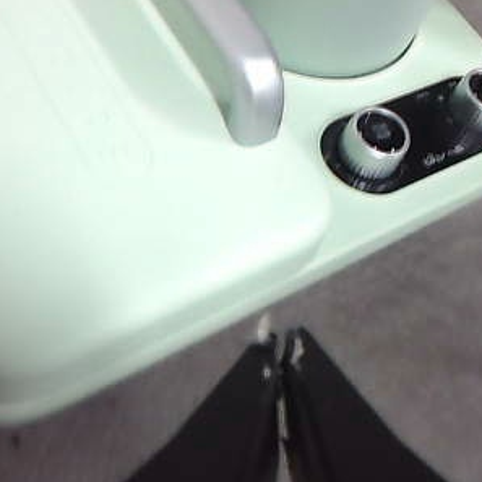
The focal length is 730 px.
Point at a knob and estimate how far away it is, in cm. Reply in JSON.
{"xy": [374, 140], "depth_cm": 36.6}
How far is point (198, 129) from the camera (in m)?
0.321
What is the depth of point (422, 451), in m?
0.364
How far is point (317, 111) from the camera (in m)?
0.394
